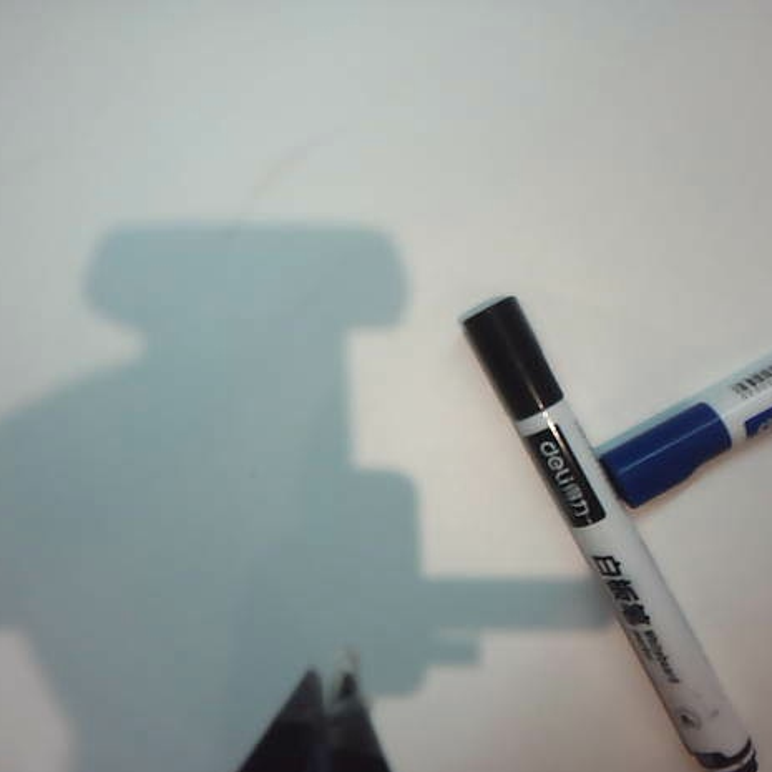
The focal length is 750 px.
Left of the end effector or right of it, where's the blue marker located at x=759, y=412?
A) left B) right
B
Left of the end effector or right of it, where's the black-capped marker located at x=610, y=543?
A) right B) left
A
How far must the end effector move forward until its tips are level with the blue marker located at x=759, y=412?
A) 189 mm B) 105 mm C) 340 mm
B
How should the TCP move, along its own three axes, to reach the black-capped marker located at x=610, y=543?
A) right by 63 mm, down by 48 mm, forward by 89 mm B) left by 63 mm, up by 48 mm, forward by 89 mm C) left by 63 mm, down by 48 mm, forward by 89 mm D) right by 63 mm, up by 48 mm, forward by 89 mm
A
